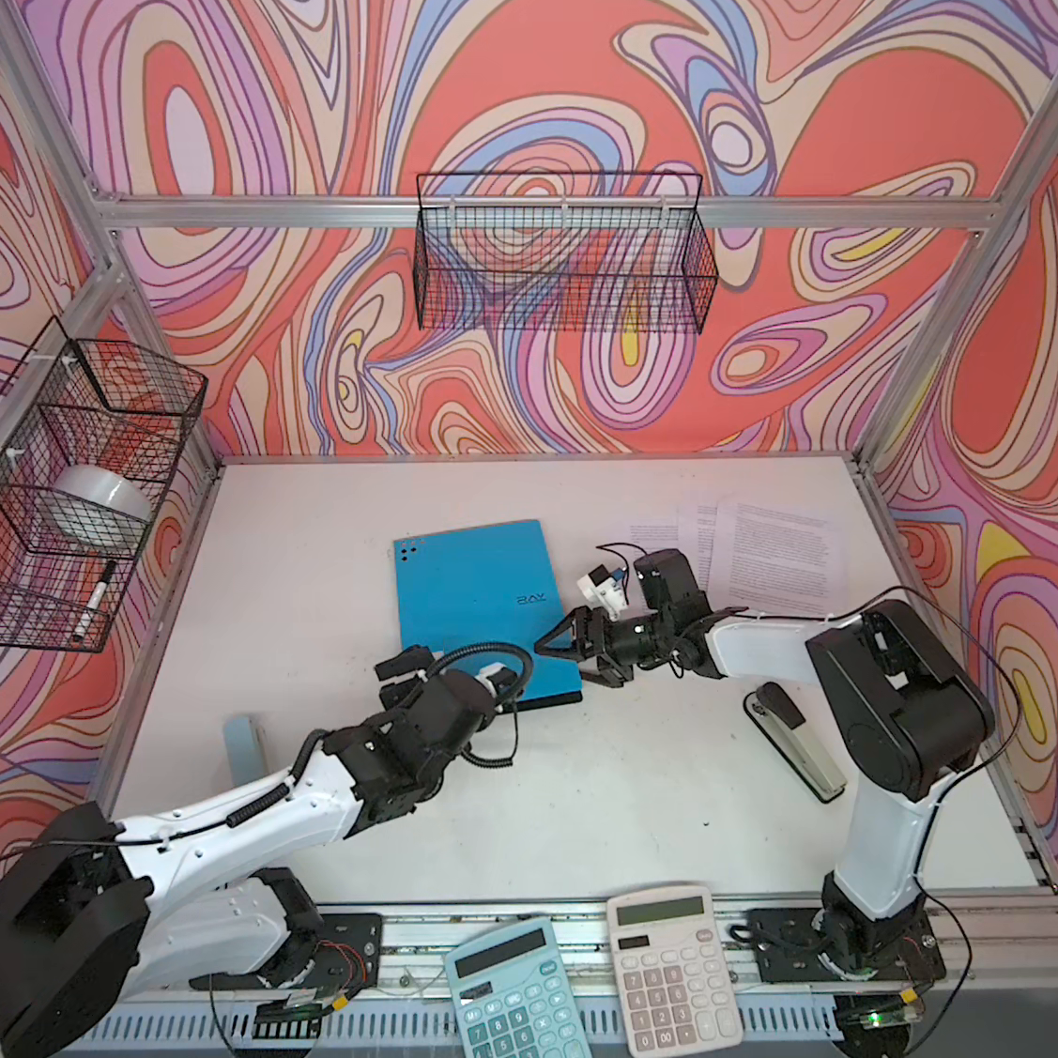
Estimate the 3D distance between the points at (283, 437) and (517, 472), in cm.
42.9
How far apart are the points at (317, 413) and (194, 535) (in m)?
0.300
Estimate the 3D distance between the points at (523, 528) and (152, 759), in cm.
61.1
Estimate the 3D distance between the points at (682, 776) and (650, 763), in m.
0.042
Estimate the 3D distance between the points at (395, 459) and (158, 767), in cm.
63.4
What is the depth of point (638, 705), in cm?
93.1
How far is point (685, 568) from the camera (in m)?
0.802
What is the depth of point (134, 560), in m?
0.772
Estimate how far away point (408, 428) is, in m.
1.227
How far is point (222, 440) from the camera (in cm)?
123.9
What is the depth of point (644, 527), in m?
1.139
